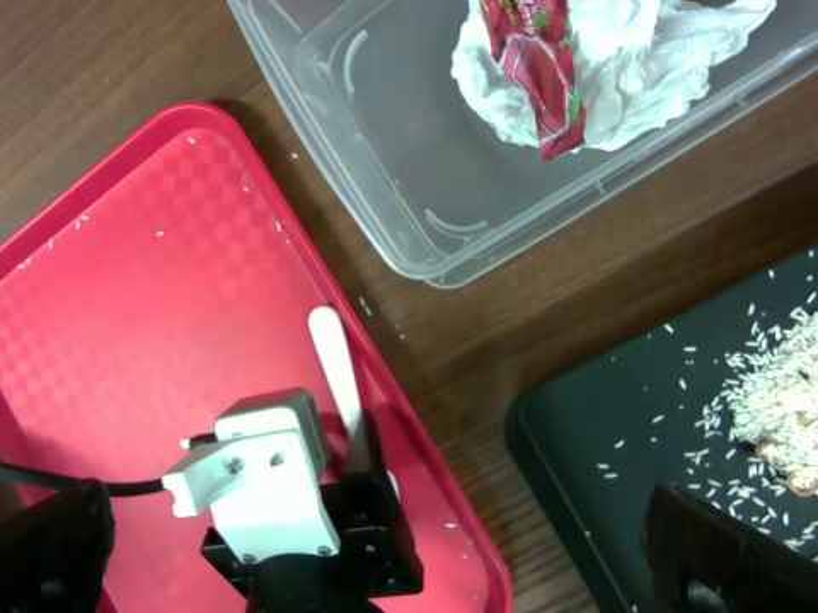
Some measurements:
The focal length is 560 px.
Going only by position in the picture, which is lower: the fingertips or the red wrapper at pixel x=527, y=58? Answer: the fingertips
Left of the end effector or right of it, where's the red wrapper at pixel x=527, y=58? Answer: right
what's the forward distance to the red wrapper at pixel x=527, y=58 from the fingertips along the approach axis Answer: approx. 0.252 m
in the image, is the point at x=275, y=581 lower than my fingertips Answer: yes
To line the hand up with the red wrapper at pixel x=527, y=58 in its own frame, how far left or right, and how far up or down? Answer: right: 0.079 m and up: 0.069 m
